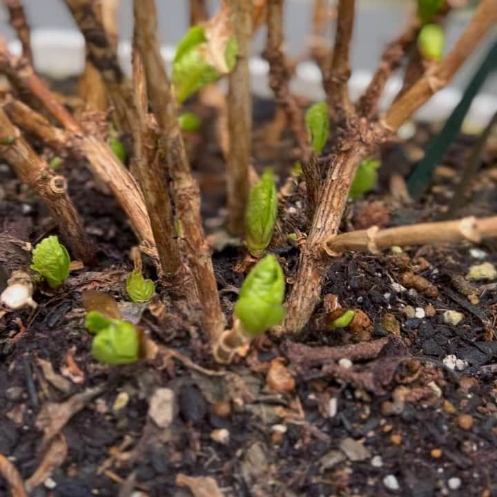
Whats the length of the pair of green leaves located at (261, 297) Probably 2.3 centimeters.
The young sprout located at (261, 214) width? Somewhere near 1.0 centimeters.
What's the camera's distance to the brown branch located at (388, 67)? About 36.5 centimeters.
Length of the young sprout located at (261, 214) (longest side)? About 2.8 centimeters.
What's the grasp width for the pair of green leaves located at (261, 297)? 1.2 centimeters
Is the young sprout located at (261, 214) or is the pair of green leaves located at (261, 297) the farther one from the camera? I'd go with the young sprout.
